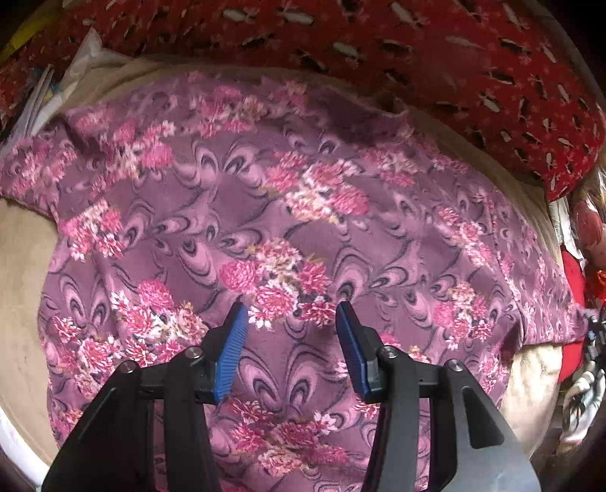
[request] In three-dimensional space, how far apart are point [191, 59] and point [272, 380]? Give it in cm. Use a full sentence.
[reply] The distance of point [191, 59] from point [272, 380] is about 42.7 cm.
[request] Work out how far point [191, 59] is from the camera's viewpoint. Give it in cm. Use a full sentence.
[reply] From where the picture was taken, point [191, 59] is about 25.2 cm away.
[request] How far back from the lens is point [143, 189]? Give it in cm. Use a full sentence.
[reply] Looking through the camera, point [143, 189] is about 14.9 cm away.
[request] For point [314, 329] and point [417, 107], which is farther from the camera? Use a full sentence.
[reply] As for point [314, 329] and point [417, 107], the farther away is point [417, 107].
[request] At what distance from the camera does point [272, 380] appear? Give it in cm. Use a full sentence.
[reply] The camera sees point [272, 380] at a depth of 11.4 cm.
